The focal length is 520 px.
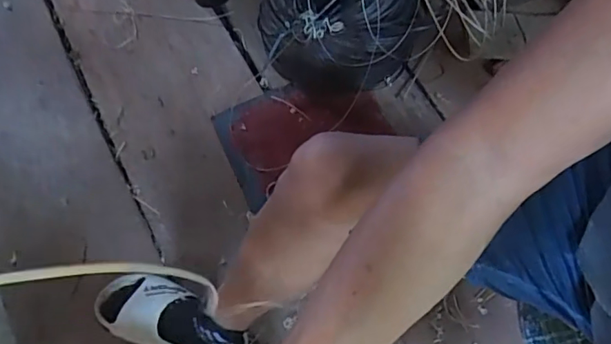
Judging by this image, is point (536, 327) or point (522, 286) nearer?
point (522, 286)

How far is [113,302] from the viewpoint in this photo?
0.849 metres

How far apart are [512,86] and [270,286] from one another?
425mm

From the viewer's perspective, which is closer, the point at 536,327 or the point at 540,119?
the point at 540,119

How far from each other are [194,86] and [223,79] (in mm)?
59

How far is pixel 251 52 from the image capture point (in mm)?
1078

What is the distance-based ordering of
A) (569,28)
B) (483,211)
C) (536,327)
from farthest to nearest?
(536,327) > (483,211) > (569,28)

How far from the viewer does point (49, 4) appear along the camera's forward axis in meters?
1.150

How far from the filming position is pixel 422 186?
32.8 cm

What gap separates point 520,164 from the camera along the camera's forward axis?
31.0cm

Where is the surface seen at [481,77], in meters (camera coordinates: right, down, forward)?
(0.353, -0.190, 1.025)

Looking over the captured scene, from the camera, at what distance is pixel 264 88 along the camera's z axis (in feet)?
3.370

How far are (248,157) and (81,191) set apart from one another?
305mm

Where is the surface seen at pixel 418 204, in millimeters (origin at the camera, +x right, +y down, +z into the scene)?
(71, 20, 327)

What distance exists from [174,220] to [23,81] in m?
0.442

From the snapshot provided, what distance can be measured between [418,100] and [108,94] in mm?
610

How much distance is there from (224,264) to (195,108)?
0.315 meters

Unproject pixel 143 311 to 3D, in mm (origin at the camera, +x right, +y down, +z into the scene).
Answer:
(-245, 211, 822)

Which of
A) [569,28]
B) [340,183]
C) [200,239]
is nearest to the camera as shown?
[569,28]

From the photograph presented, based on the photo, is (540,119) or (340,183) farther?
(340,183)

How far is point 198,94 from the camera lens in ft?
3.385

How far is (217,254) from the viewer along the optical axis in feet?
3.015

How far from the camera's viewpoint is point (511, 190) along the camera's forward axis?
1.070ft
